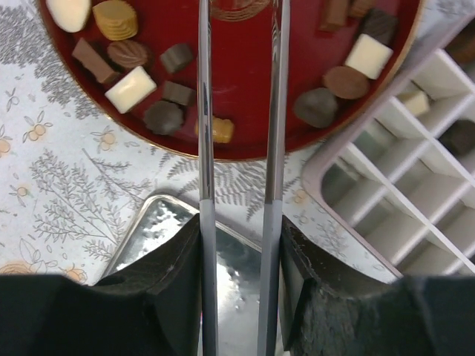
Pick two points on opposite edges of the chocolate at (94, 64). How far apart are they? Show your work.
True size ≈ 3.7 cm
Opposite edges: (76, 45), (111, 81)
Apparent size = sqrt((111 - 76)^2 + (81 - 45)^2) = 50 px
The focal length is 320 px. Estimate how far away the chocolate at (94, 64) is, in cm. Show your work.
Distance from the camera = focal length * true size / apparent size = 320 * 3.7 / 50 = 23.7 cm
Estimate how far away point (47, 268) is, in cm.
29.6
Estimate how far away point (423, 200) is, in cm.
26.6
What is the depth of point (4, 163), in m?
0.28
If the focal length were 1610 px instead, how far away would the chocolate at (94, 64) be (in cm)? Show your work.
Distance from the camera = focal length * true size / apparent size = 1610 * 3.7 / 50 = 119.1 cm
